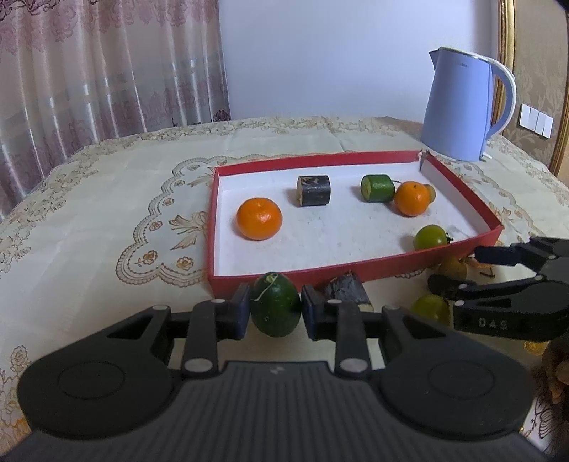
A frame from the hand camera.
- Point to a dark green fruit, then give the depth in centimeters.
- (275, 305), 12.9 cm
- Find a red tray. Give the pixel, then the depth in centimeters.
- (320, 275), 19.6 cm
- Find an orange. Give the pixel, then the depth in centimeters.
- (259, 218), 24.7 cm
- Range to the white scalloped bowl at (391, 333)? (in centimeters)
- I'd need a view that shows the white scalloped bowl, and this one doesn't.
